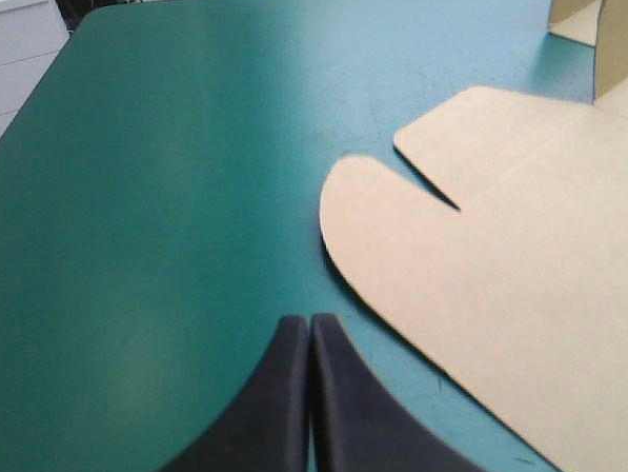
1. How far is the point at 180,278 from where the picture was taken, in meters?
about 0.333 meters
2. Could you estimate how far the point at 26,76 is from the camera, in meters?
about 1.484 meters
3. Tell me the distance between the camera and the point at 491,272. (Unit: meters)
about 0.324 meters
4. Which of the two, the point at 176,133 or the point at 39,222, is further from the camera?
the point at 176,133
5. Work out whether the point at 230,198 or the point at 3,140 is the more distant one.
the point at 3,140
